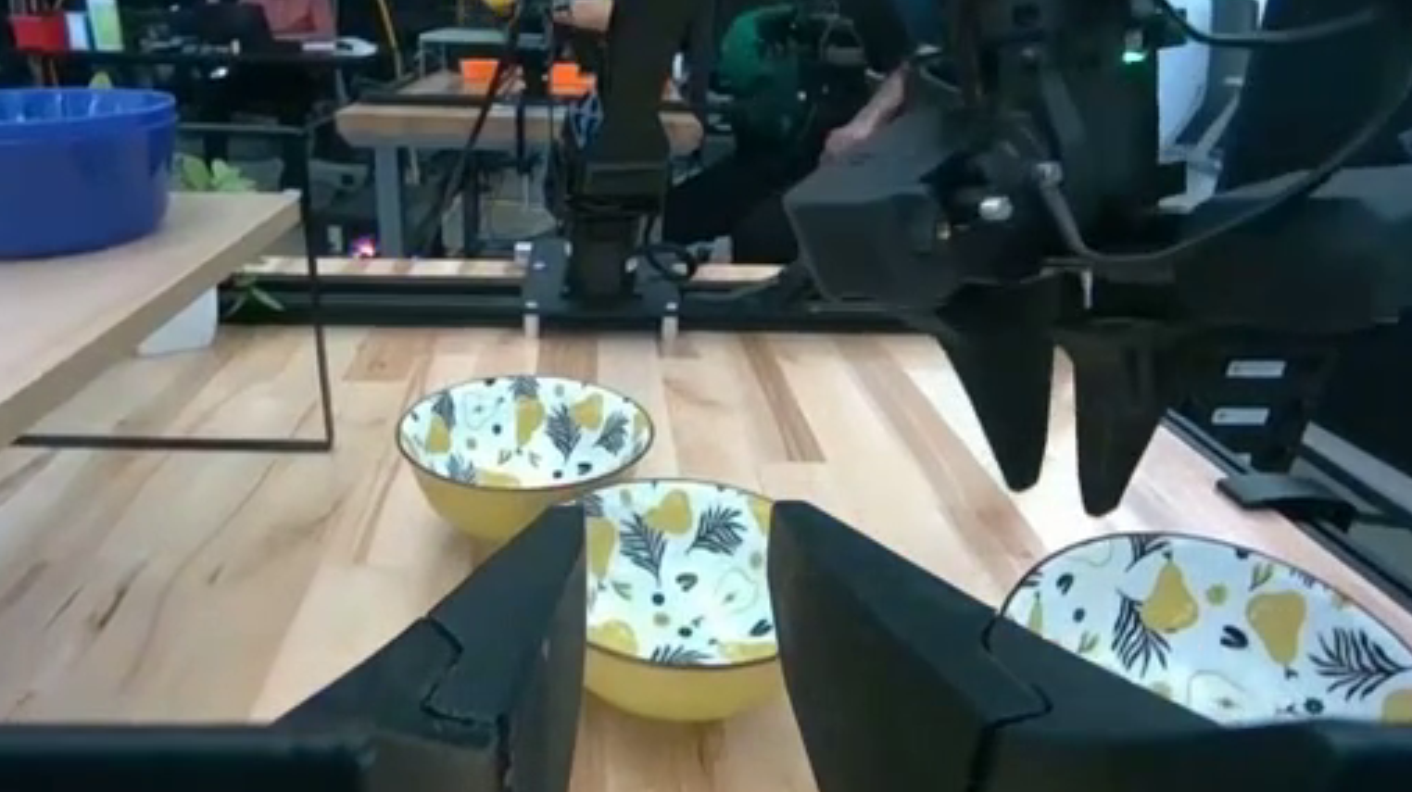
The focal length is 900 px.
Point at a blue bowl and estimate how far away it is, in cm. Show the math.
Location: (31, 198)
Edges: (8, 140), (12, 256)
Apparent size = sqrt((12 - 8)^2 + (256 - 140)^2) = 116 px
Actual size ≈ 4.4 cm
Depth = focal length * actual size / apparent size = 900 * 4.4 / 116 = 34.1 cm
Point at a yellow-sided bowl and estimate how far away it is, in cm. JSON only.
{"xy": [515, 440], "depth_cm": 48.2}
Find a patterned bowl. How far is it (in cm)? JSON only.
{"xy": [682, 632], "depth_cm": 36.8}
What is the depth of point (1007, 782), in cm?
5.7
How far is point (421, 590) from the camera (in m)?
0.405
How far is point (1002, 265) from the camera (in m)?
0.241
